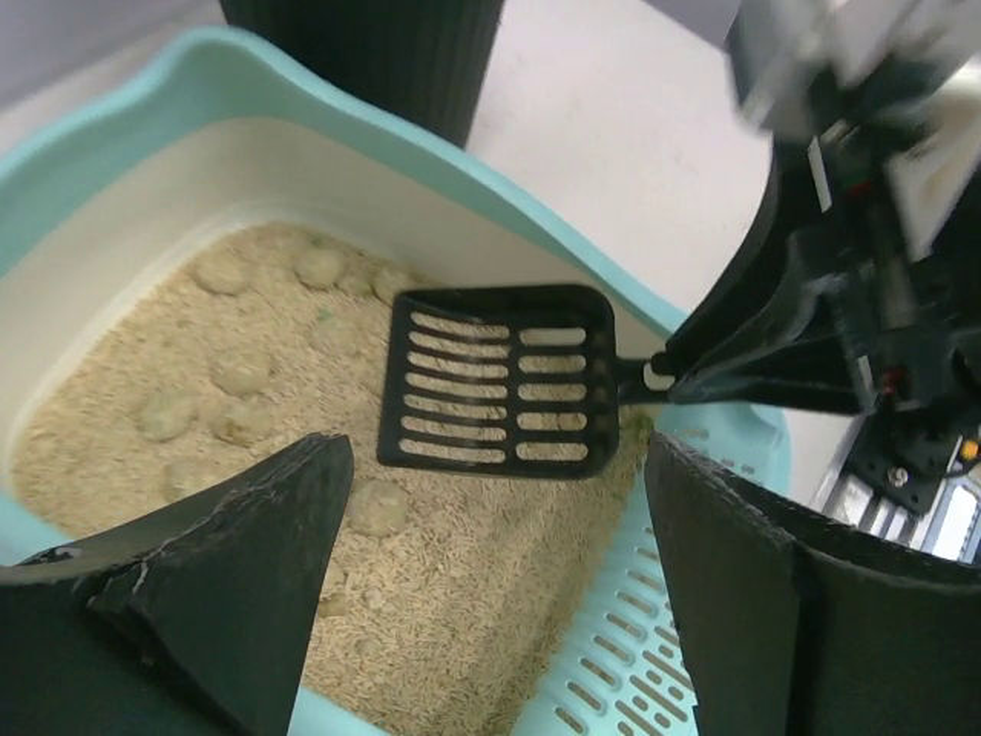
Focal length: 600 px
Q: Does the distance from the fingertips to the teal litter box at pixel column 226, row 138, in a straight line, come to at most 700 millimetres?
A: Yep.
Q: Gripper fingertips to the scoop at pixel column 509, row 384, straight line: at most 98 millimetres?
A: Nope.
